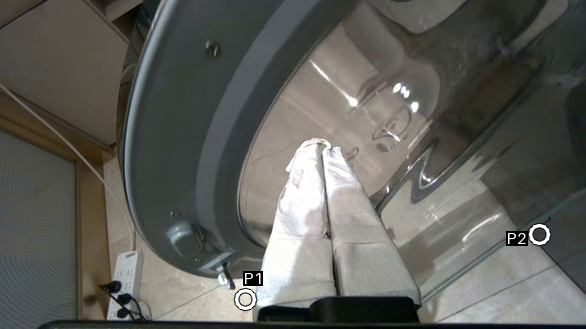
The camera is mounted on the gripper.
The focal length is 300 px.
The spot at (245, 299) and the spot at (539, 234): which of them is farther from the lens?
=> The spot at (245, 299) sits farther back.
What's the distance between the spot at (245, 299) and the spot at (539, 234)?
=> Just about 87.5 cm.
